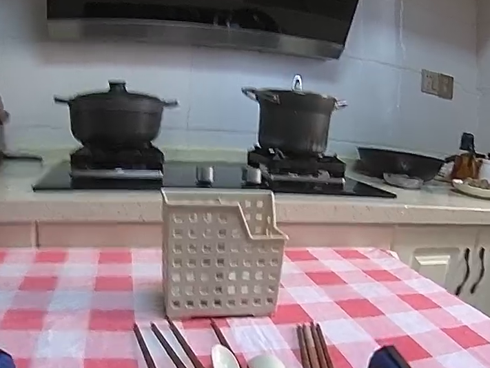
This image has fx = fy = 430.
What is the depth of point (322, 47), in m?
1.21
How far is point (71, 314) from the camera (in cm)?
51.4
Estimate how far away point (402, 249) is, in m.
0.89
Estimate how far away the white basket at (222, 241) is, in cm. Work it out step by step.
Real size ≈ 14.4 cm
Edges: (163, 254), (283, 252)
Size in pixels = sqrt((283 - 163)^2 + (254 - 252)^2) = 120 px
Depth = focal length * real size / size in pixels = 430 * 14.4 / 120 = 51.6 cm
